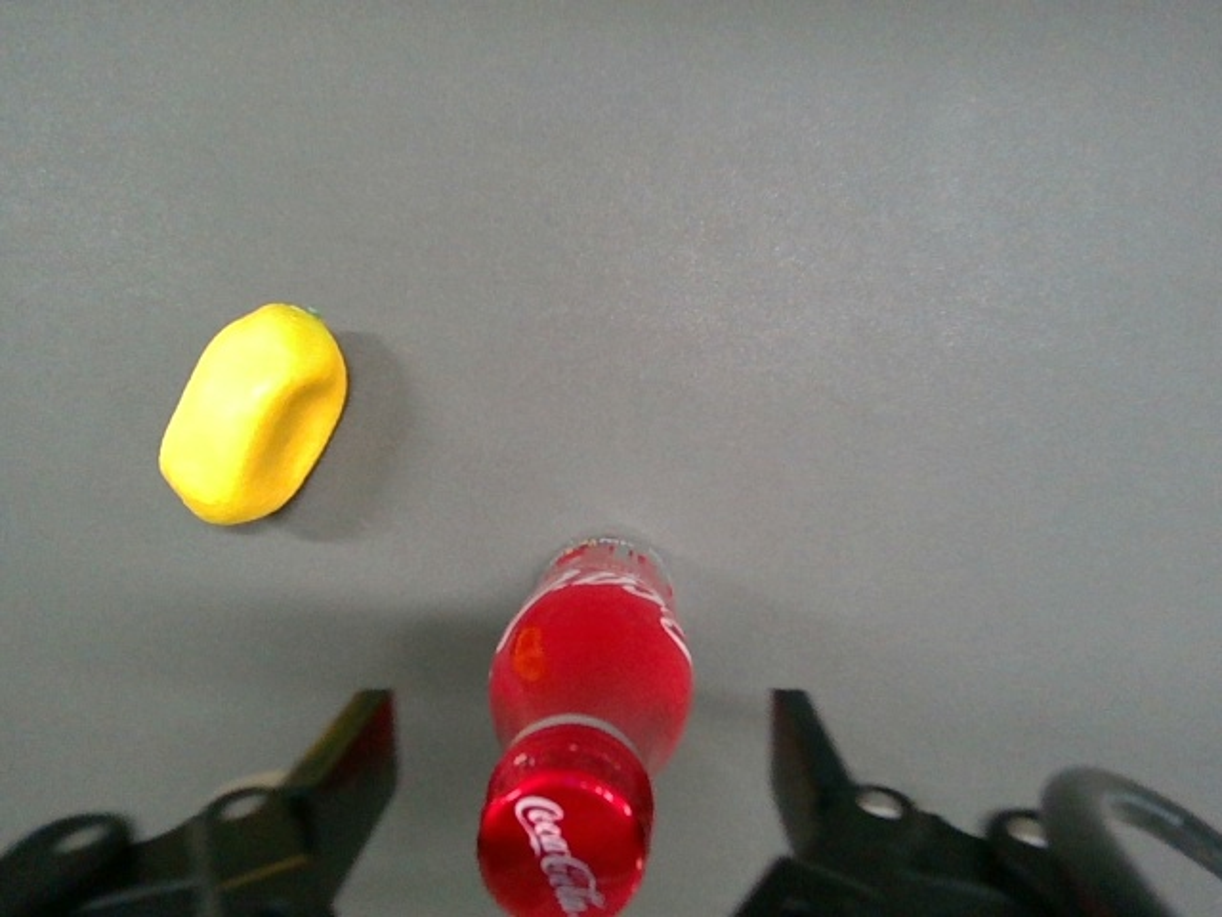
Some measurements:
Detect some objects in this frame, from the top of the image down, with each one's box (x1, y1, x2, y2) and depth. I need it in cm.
yellow plastic fruit: [158, 304, 348, 525]; 24.5 cm
red Coca-Cola bottle: [477, 537, 693, 917]; 13.8 cm

